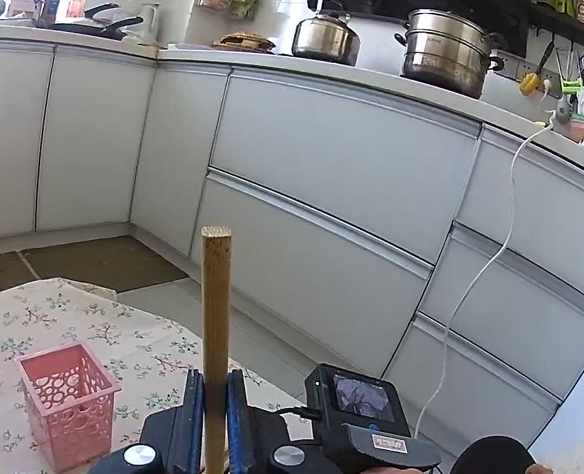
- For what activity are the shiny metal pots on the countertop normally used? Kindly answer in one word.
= Cooking
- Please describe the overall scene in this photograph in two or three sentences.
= The photograph shows a kitchen with pale cabinets beneath a countertop that holds metal cookware. In the foreground, a dark gripper holds an upright wooden stick above a surface with a floral covering, and a pink container stands to the left.
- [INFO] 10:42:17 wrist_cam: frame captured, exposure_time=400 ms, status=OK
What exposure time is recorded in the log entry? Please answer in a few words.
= 400 ms
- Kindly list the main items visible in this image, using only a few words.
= Pink container, wooden stick, gripper, metal pots, cabinets, white cable
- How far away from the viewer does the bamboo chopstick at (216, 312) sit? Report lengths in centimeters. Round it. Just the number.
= 10
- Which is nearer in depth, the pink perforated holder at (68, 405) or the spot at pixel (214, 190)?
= pink perforated holder at (68, 405)
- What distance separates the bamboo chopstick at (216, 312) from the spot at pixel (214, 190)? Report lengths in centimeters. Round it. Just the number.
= 110
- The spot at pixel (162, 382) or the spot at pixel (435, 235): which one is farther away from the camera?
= spot at pixel (435, 235)
